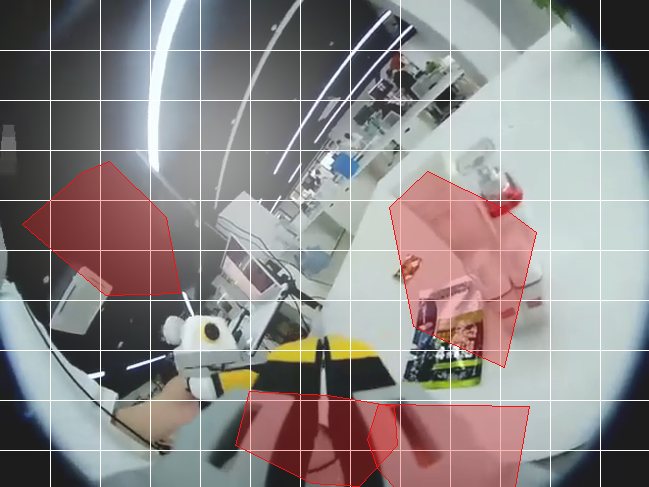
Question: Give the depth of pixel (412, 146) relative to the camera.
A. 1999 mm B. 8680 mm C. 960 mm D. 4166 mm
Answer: A. 1999 mm

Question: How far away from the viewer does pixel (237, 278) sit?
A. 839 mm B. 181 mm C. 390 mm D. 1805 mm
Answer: A. 839 mm

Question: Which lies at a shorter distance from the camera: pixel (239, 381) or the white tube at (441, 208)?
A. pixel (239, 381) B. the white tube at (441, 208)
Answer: A. pixel (239, 381)

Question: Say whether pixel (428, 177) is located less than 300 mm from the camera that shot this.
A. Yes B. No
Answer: A. Yes

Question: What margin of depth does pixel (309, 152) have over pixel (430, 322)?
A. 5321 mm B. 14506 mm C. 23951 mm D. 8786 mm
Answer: A. 5321 mm

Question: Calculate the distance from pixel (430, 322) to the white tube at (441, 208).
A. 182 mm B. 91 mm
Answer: A. 182 mm

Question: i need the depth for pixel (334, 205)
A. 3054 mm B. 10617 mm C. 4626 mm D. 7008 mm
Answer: A. 3054 mm

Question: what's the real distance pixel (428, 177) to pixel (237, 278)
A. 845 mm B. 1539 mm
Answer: A. 845 mm

